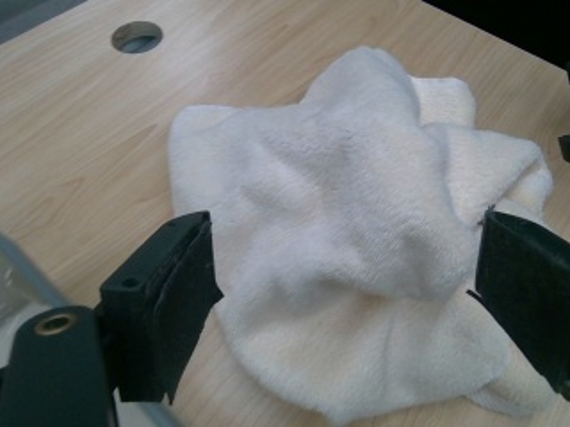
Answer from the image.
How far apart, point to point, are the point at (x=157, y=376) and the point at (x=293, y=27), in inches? Straight line: 15.6 inches.
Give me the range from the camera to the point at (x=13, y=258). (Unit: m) Maybe 0.187 metres.
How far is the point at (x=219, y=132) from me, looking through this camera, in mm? Maybe 271 millimetres.
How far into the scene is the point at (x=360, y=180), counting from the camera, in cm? Maybe 18.8 centimetres.
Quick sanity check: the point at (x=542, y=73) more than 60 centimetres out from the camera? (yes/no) no
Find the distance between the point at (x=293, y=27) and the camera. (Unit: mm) I'd estimate 398 millimetres.
